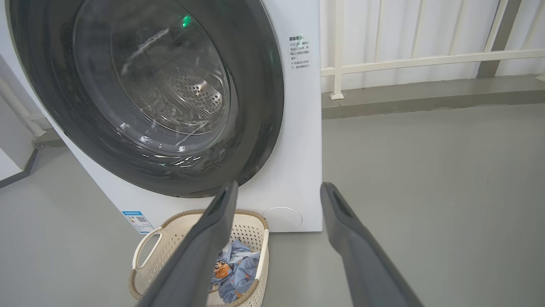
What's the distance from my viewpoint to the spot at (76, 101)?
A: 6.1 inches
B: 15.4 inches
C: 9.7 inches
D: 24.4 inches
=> B
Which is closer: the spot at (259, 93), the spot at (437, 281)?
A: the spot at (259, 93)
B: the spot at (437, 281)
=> A
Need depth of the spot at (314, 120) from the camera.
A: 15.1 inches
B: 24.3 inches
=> A
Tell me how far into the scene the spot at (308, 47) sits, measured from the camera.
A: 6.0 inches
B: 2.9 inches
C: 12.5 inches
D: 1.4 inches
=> C
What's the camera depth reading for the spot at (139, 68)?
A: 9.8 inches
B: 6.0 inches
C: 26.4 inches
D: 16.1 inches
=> D
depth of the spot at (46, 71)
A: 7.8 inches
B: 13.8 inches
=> B
